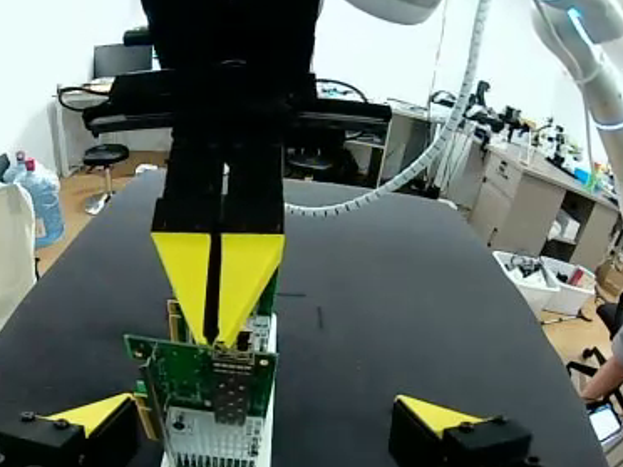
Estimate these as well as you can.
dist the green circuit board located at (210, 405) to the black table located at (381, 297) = 31.7 cm
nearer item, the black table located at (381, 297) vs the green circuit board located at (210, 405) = The green circuit board
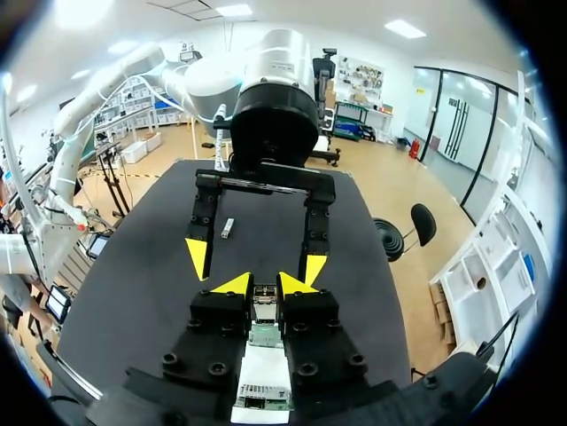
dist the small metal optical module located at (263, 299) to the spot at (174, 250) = 32.2 cm
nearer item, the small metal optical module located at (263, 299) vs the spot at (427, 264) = The small metal optical module located at (263, 299)
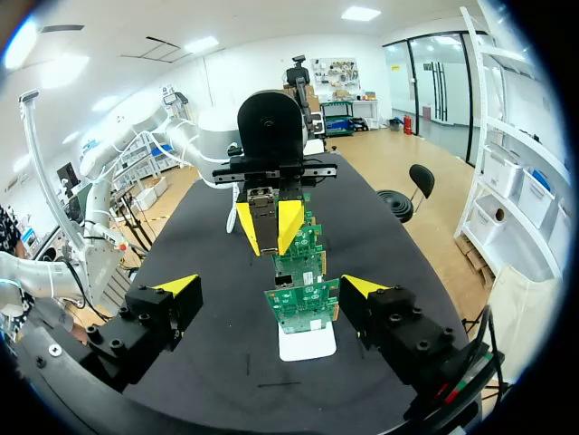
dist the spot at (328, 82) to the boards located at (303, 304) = 468.2 cm
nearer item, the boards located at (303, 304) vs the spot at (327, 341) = The boards located at (303, 304)
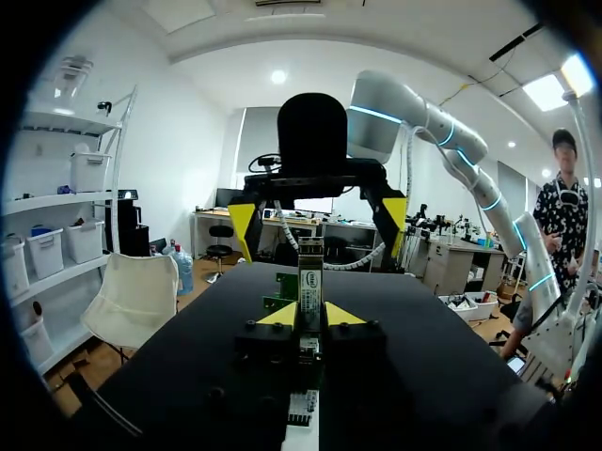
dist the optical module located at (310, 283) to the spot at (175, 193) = 266.7 cm
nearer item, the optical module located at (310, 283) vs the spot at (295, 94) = The optical module located at (310, 283)
